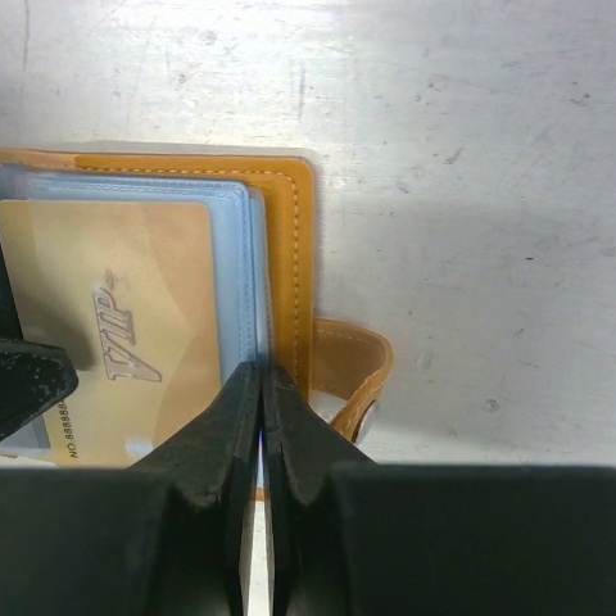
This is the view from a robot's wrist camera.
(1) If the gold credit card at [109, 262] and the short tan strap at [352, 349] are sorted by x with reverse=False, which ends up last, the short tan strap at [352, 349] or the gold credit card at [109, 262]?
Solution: the short tan strap
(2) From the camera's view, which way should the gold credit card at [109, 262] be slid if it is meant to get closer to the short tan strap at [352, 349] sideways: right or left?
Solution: right
